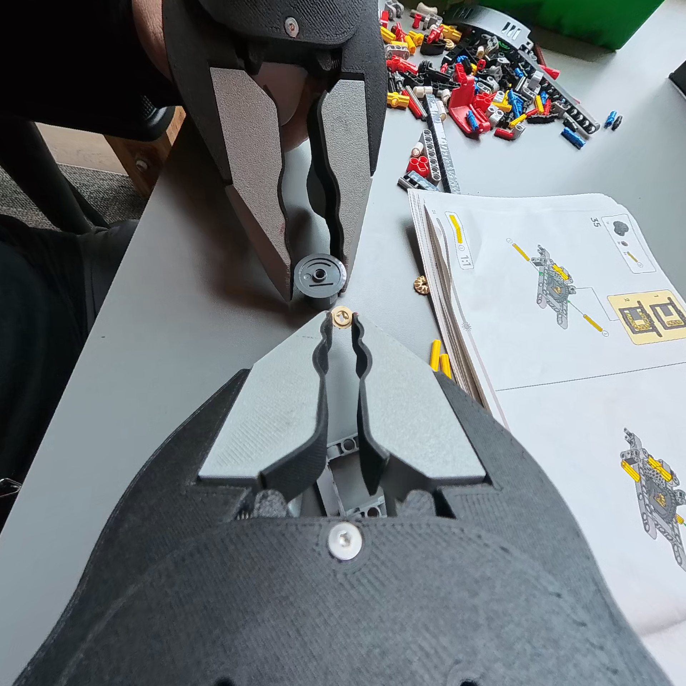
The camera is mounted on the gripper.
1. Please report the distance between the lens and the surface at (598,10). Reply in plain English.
Along the camera's viewing axis, the surface at (598,10) is 12.4 inches out.
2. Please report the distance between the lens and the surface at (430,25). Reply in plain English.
Along the camera's viewing axis, the surface at (430,25) is 11.7 inches out.
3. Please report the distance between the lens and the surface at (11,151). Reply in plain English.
Along the camera's viewing axis, the surface at (11,151) is 10.9 inches out.
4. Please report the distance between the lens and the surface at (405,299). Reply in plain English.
Along the camera's viewing axis, the surface at (405,299) is 7.4 inches out.
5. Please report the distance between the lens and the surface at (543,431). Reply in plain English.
Along the camera's viewing axis, the surface at (543,431) is 6.3 inches out.
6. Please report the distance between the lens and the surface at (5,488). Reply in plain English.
Along the camera's viewing axis, the surface at (5,488) is 6.7 inches out.
